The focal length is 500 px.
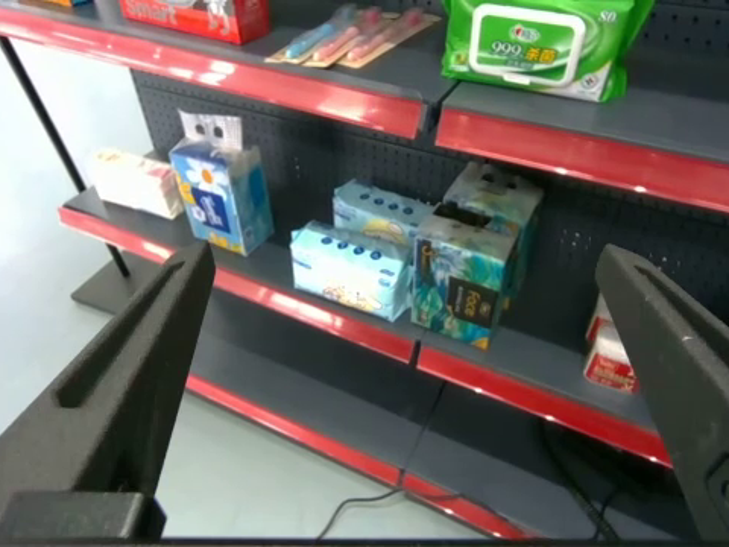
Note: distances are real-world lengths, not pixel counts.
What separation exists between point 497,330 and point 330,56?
489 mm

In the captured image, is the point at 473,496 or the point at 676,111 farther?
the point at 473,496

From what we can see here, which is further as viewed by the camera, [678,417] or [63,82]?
[63,82]

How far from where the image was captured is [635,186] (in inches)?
18.60

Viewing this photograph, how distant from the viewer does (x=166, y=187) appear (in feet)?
3.239

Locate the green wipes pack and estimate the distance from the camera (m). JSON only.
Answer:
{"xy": [532, 46], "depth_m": 0.519}

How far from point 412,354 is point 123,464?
0.745 metres

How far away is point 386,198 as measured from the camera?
0.914m

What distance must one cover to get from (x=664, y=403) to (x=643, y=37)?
72.7cm

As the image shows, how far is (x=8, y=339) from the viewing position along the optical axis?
142.7 centimetres

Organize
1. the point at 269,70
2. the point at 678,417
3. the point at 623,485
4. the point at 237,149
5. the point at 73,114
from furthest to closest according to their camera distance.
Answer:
1. the point at 73,114
2. the point at 623,485
3. the point at 237,149
4. the point at 269,70
5. the point at 678,417

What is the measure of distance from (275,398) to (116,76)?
2.199 metres

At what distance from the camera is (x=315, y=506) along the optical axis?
106.7 cm

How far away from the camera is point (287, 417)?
3.604ft

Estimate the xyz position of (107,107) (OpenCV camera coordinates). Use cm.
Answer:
(-121.7, -78.7, 237.2)

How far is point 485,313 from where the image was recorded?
73.5cm

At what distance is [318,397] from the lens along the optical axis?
1130 mm

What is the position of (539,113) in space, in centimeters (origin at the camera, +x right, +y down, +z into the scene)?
(18.3, -16.6, 51.4)
